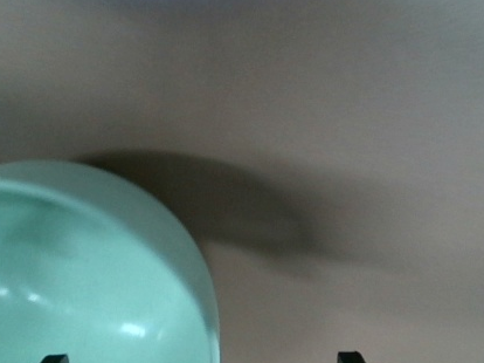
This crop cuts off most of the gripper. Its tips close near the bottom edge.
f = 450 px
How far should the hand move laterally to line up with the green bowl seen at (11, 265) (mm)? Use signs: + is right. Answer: -96
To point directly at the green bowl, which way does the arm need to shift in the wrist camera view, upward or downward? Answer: up
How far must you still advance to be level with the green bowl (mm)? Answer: 55
